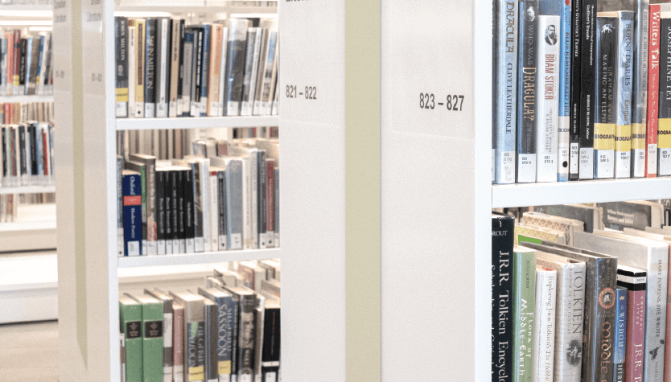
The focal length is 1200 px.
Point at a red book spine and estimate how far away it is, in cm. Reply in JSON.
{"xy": [653, 92], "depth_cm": 164.7}
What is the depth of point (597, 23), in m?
1.606
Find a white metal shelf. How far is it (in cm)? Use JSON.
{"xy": [195, 122], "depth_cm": 266.1}
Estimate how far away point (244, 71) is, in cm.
275.9
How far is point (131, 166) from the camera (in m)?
2.713
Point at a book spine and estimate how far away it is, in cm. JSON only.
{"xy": [548, 98], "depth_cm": 159.1}
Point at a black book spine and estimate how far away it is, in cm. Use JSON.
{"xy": [150, 67], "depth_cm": 266.8}
